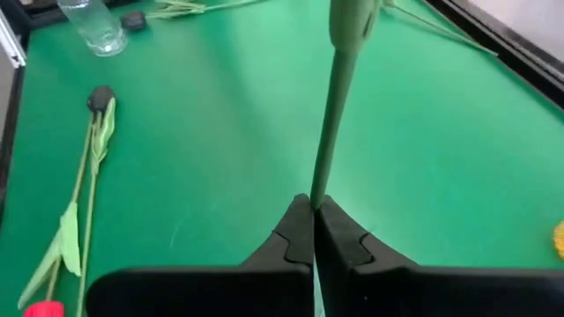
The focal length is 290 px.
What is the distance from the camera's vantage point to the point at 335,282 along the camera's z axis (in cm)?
7.3

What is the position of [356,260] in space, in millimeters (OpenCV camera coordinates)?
(15, 21, 61)

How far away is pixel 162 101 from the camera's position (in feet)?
1.45

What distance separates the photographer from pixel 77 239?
32.7cm

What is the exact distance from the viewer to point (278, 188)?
34.9 cm

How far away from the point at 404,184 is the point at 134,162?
0.35 meters

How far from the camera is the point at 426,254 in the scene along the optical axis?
29.3 cm

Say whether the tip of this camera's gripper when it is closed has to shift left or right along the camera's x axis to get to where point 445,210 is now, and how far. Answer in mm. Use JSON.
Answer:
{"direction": "right", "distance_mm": 168}

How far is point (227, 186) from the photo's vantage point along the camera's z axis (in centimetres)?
35.6

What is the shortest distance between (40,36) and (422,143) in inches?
29.24

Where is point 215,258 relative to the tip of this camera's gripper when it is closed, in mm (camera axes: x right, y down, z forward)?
(-88, 89, 201)

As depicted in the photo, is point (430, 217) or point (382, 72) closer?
point (430, 217)

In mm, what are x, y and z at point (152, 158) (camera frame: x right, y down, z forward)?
(-182, -2, 386)

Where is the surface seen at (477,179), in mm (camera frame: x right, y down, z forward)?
(226, 22, 333)

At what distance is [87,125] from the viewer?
0.43m

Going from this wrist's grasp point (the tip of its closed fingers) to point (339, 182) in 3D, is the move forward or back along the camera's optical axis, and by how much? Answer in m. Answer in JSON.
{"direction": "forward", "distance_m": 0.237}

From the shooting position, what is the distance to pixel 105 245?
12.89 inches

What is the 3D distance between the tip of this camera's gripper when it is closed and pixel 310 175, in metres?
0.25

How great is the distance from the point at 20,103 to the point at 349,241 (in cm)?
61.5

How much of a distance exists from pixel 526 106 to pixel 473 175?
14.5cm

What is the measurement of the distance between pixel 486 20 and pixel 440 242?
1.288 feet

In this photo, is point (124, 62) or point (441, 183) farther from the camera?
point (124, 62)

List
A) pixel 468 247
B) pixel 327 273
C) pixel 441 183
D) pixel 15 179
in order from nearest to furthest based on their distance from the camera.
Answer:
pixel 327 273, pixel 468 247, pixel 441 183, pixel 15 179

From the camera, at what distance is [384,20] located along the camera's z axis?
508mm

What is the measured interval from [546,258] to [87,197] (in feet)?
1.72

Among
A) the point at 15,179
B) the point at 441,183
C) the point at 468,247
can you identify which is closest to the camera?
the point at 468,247

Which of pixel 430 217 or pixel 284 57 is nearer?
pixel 430 217
